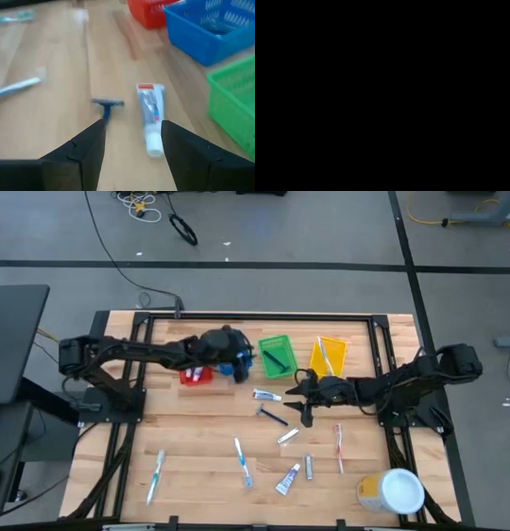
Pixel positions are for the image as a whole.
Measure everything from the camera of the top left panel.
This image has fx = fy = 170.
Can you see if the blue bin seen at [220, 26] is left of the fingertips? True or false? False
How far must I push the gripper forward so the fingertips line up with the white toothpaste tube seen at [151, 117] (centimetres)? 7.0 cm
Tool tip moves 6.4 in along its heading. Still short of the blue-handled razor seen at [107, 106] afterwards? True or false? False
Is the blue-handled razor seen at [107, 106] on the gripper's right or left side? Left
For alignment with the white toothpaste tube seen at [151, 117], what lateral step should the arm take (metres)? 0.022 m to the right
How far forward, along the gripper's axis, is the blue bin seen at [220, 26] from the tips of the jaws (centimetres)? 23.8 cm
